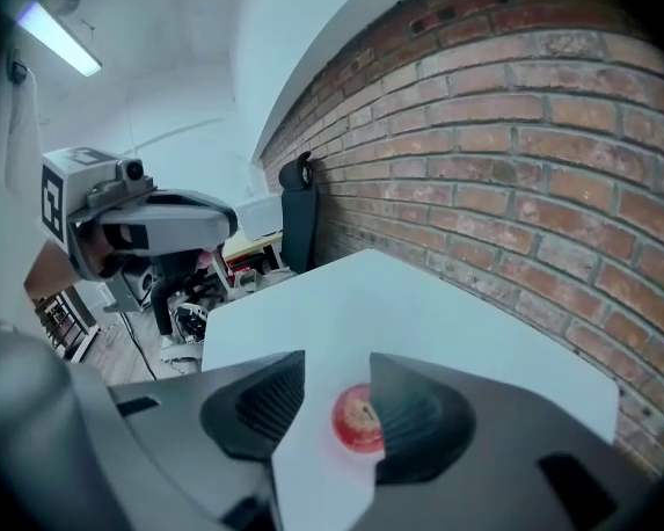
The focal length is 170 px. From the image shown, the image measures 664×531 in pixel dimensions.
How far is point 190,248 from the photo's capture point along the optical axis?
108 millimetres

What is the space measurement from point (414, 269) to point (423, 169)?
277 millimetres

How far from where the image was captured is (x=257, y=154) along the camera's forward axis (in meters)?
1.652

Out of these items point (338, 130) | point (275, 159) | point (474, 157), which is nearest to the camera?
point (474, 157)

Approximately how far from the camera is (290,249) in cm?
101.5

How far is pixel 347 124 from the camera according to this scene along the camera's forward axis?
0.519 meters

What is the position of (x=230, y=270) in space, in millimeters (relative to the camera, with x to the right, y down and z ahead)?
(-725, 34, 1151)

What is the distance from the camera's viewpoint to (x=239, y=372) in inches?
2.52

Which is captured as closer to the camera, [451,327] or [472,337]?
[472,337]

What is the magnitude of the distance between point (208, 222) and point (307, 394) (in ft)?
0.889

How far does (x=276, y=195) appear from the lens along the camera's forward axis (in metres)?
1.091

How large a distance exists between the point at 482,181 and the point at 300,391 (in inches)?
16.68

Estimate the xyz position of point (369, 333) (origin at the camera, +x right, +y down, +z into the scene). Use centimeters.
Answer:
(7.2, 13.4, 32.5)

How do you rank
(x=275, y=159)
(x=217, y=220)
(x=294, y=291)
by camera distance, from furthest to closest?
(x=275, y=159)
(x=294, y=291)
(x=217, y=220)

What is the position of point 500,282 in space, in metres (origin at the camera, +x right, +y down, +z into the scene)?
(0.355, 0.034, 0.279)

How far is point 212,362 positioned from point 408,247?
23.01 inches

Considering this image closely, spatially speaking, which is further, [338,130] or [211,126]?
[211,126]

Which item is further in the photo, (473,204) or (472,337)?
(473,204)

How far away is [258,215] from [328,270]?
2.560 feet

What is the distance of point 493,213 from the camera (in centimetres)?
25.8

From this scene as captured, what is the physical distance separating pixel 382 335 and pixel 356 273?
24.0cm

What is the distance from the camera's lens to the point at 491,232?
271 mm

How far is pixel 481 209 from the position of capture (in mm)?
276
